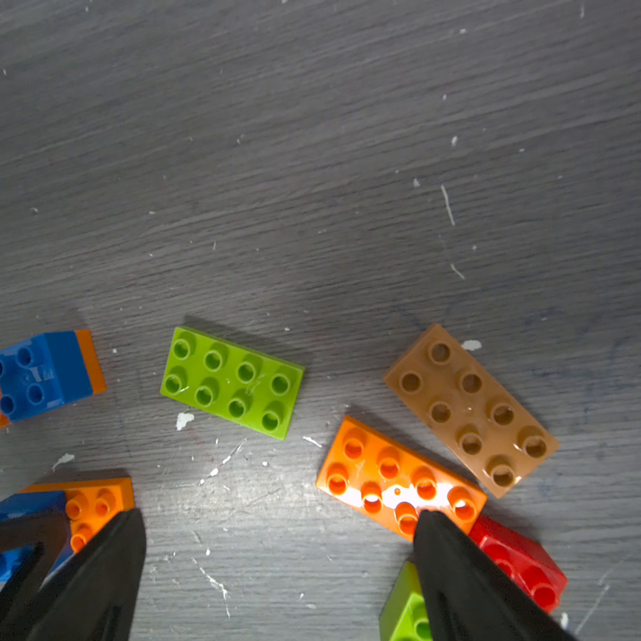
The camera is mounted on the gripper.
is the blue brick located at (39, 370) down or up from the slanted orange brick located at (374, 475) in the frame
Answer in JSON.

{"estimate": "up"}

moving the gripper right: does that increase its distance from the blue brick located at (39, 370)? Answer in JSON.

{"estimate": true}

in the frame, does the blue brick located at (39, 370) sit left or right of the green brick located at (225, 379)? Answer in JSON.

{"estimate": "left"}

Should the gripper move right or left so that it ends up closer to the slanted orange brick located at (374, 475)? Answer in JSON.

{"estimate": "right"}

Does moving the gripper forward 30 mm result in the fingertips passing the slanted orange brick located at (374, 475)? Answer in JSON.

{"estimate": false}

